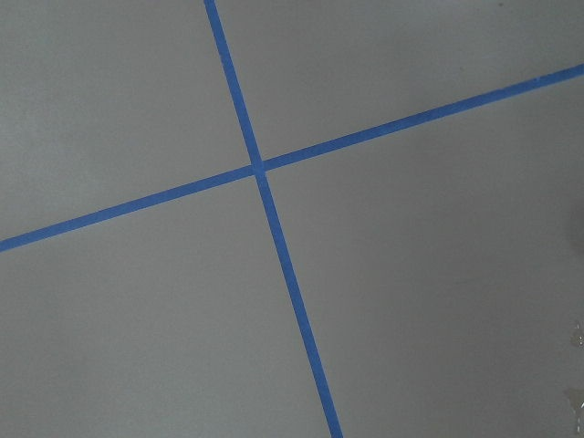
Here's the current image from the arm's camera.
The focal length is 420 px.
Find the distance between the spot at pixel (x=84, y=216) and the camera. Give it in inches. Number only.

15.8

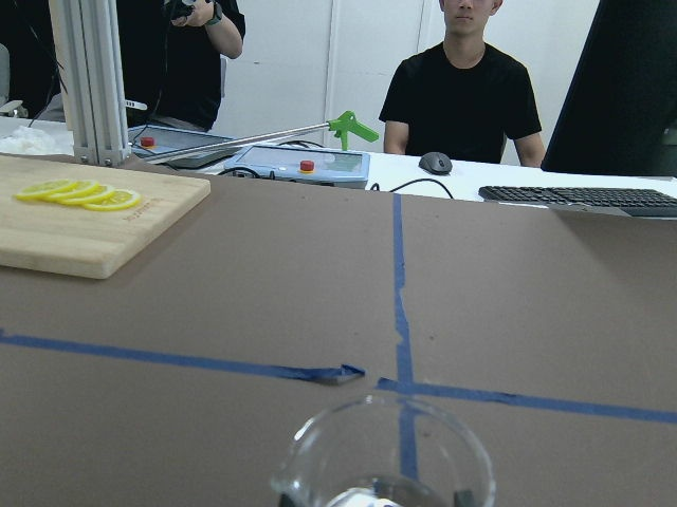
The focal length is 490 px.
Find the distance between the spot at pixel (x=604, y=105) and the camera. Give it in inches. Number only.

26.0

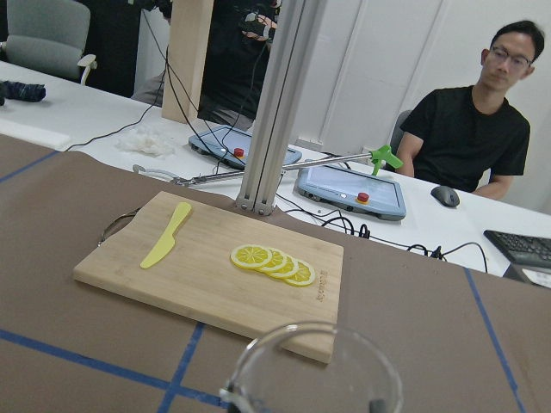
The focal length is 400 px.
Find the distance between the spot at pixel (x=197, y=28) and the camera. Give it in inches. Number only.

47.8

